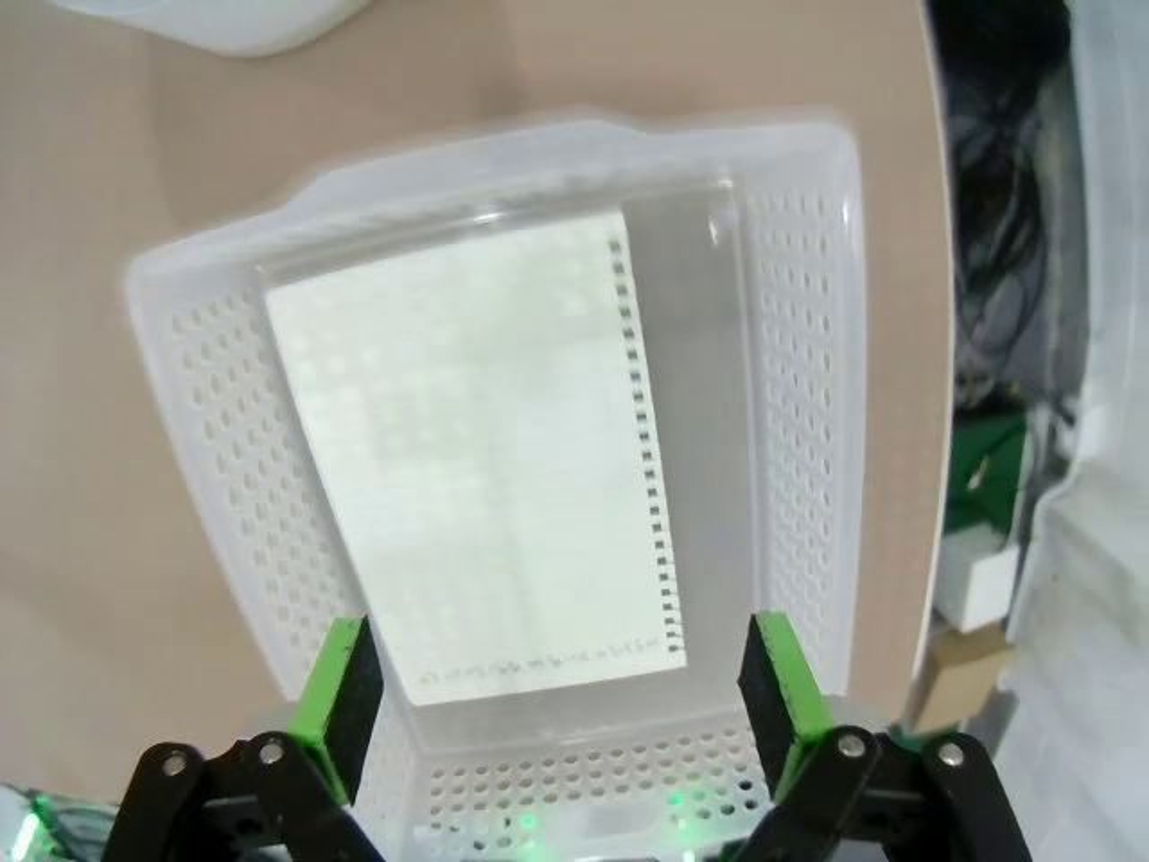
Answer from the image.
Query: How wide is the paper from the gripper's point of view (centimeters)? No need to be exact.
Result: Around 14cm
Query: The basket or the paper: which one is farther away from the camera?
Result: The paper
